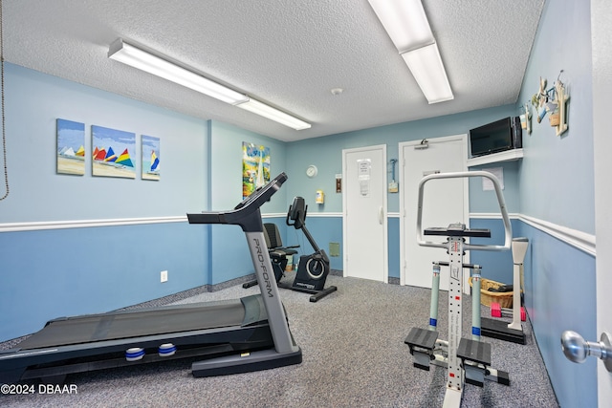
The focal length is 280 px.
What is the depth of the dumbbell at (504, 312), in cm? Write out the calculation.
Endpoints: (490, 309), (526, 314)
Real size ≈ 37.7 cm
Apparent size = √((526 − 490)² + (314 − 309)²) = 36 px
Depth = focal length × real size ÷ apparent size = 280 × 37.7 ÷ 36 = 293.2 cm
